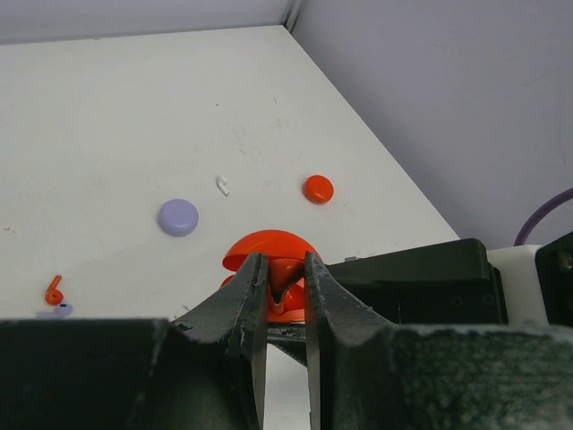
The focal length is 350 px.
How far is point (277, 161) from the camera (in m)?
0.58
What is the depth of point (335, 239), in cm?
54.2
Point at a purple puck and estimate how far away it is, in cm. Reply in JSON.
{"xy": [177, 219], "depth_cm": 44.5}
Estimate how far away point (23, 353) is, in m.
0.03
